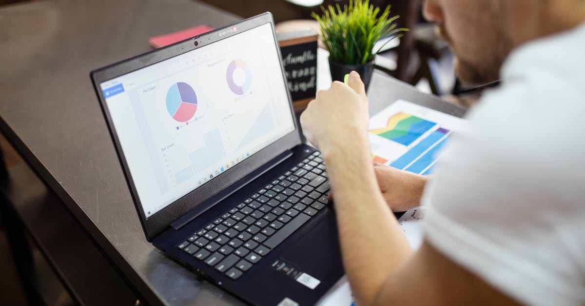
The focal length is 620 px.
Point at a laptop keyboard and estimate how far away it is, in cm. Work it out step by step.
Position in the image: (261, 219)
Opposite edges: (204, 261), (325, 173)
Size in the image = √((325 - 204)² + (261 - 173)²) = 150 px
True size ≈ 20.9 cm
Distance from the camera = focal length · true size / size in the image = 620 · 20.9 / 150 = 86.4 cm
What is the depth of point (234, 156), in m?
0.93
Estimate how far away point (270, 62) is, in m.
0.97
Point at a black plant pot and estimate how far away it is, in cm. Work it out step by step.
Position in the image: (348, 69)
Opposite edges: (329, 69), (372, 72)
Size in the image = √((372 - 329)² + (72 - 69)²) = 43 px
True size ≈ 7.7 cm
Distance from the camera = focal length · true size / size in the image = 620 · 7.7 / 43 = 111.0 cm
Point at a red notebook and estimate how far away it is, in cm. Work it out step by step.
Position in the image: (178, 35)
Opposite edges: (148, 43), (212, 28)
Size in the image = √((212 - 148)² + (43 - 28)²) = 66 px
True size ≈ 14.9 cm
Distance from the camera = focal length · true size / size in the image = 620 · 14.9 / 66 = 140.0 cm
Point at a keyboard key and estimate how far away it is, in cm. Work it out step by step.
Position in the image: (286, 231)
Opposite edges: (266, 245), (306, 215)
Size in the image = √((306 - 266)² + (245 - 215)²) = 50 px
True size ≈ 6.9 cm
Distance from the camera = focal length · true size / size in the image = 620 · 6.9 / 50 = 85.6 cm
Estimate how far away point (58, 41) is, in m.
1.46
